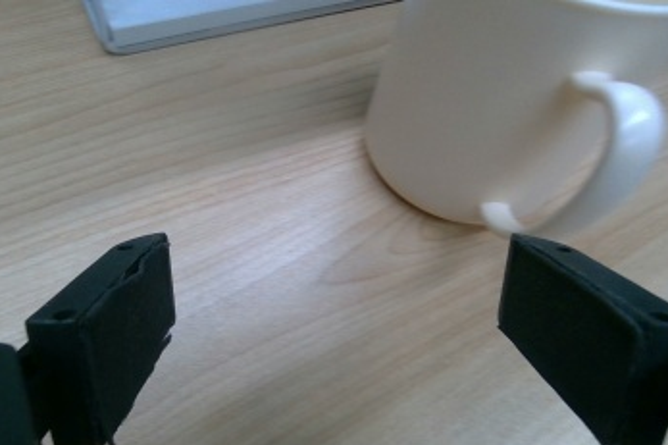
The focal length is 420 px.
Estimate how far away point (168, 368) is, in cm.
13.2
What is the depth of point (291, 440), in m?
0.124
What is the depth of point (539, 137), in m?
0.125
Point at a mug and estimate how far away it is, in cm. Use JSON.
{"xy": [484, 106], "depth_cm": 12.4}
